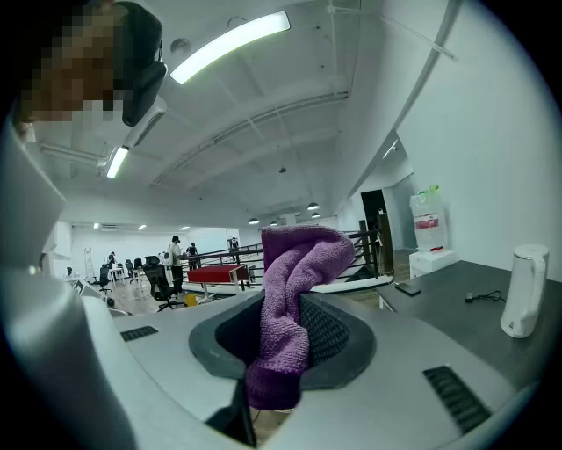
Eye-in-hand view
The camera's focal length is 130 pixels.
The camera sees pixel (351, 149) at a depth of 2.5 metres.
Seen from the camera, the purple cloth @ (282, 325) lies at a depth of 0.1 metres.
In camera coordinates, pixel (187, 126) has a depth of 1.8 metres.
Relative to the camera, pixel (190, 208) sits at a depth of 4.0 metres.
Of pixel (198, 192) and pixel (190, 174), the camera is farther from pixel (198, 192).
